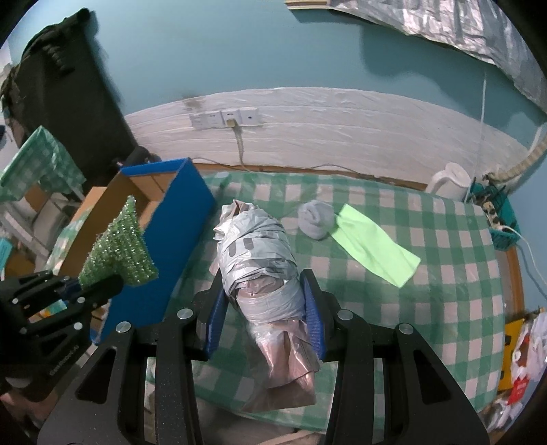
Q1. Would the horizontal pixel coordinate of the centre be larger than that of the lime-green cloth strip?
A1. No

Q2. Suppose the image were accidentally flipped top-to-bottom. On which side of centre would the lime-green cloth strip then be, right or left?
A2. Right

